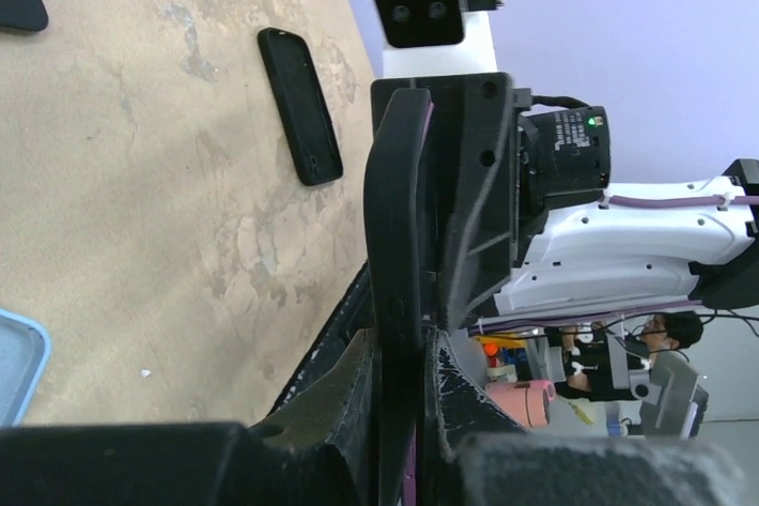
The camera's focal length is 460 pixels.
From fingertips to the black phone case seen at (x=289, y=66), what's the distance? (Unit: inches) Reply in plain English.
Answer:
The separation between the fingertips and the black phone case seen at (x=289, y=66) measures 15.6 in.
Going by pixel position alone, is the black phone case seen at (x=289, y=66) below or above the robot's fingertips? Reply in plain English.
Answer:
In the frame, the black phone case seen at (x=289, y=66) is above the robot's fingertips.
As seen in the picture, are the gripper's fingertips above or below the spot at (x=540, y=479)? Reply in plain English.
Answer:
In the picture, the gripper's fingertips are above the spot at (x=540, y=479).
